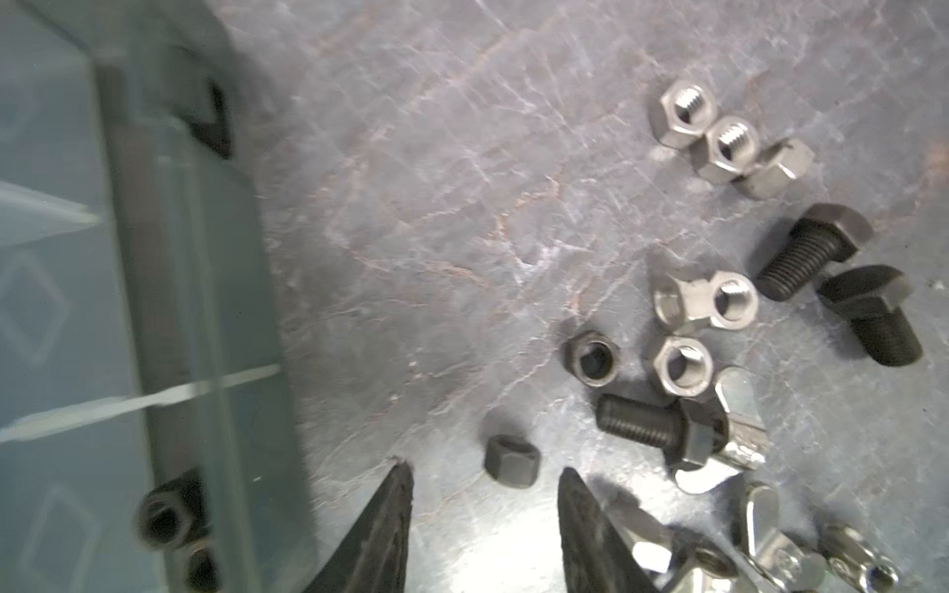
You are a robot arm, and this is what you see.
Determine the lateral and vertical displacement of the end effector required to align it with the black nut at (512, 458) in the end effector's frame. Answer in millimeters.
11 mm right / 21 mm down.
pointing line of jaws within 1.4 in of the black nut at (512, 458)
Yes.
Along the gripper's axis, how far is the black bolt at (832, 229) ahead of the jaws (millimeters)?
69 mm.
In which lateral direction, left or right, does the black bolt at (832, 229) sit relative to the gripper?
Right.
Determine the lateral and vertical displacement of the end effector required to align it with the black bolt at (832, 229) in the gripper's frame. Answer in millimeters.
143 mm right / 49 mm up.
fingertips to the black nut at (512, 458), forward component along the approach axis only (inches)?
0.9 in.
